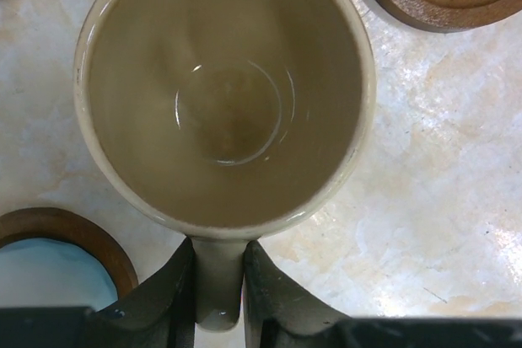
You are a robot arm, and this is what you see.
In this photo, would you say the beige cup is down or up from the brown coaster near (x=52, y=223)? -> Up.
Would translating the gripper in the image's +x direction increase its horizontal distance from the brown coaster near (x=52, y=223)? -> Yes.
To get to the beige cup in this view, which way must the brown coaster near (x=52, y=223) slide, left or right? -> Right.
